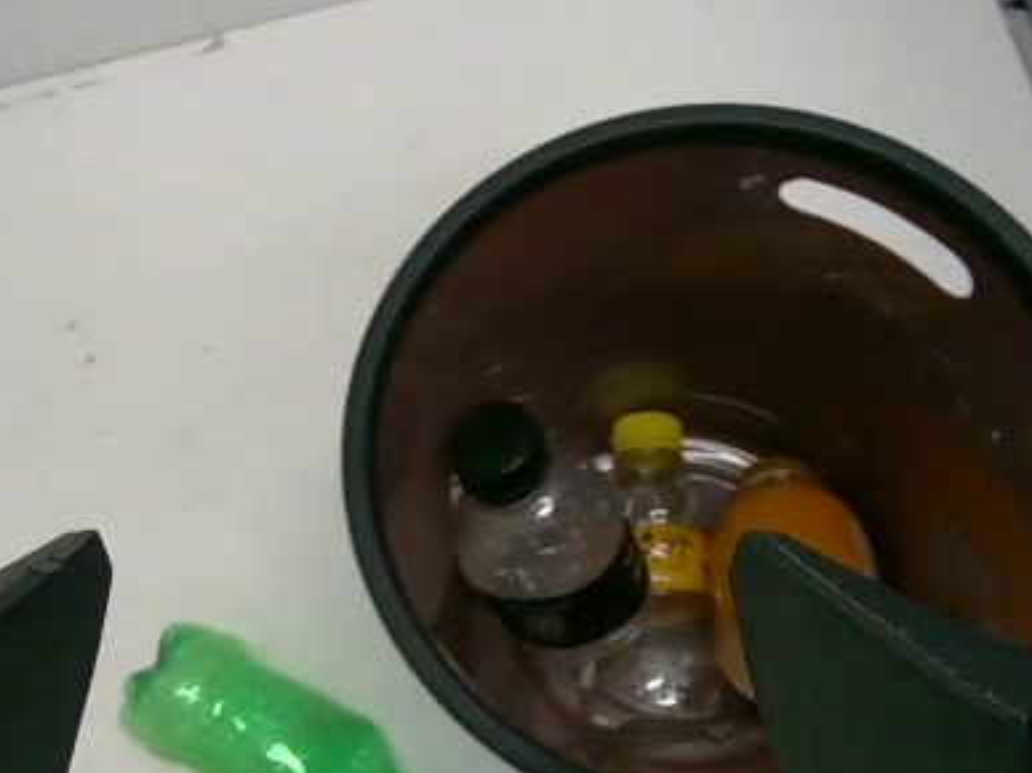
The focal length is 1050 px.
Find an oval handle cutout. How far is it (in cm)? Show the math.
Location: (876, 233)
Endpoints: (791, 181), (975, 283)
Size in the image = sqrt((975 - 791)**2 + (283 - 181)**2) = 210 px
True size ~ 5.8 cm
Distance from the camera = focal length * true size / size in the image = 1050 * 5.8 / 210 = 29.0 cm
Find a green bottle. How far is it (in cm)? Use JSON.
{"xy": [284, 747], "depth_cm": 44.8}
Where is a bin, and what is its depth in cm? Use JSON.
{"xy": [684, 278], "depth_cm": 35.9}
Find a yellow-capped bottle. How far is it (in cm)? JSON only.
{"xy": [649, 505], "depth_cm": 43.6}
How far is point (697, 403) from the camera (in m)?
0.438
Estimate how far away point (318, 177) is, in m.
0.607
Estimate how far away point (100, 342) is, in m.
0.595
